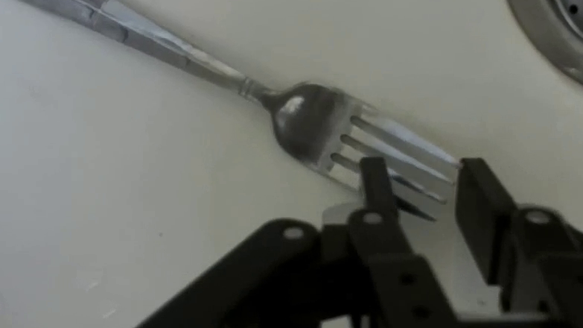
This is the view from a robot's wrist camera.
Input: Check whether the distance from the camera to the four-tined fork seen at (300, 120) is below 40 cm. Return a boolean.
Output: True
Input: What's the z-distance of the point at (562, 221) from the camera? I need it in cm.
Output: Approximately 12.4 cm.
Input: If you stretched a string from the point at (264, 92) straight to the four-tined fork seen at (300, 120), how long would it be? I need it in cm.
Output: Approximately 1.7 cm.
Input: Looking at this photo, what's the depth of the point at (271, 270)? I need it in cm.
Output: Approximately 10.8 cm.
Input: Work out how far the point at (372, 13) is from the camera's viewpoint. I need it in cm.
Output: Approximately 18.9 cm.
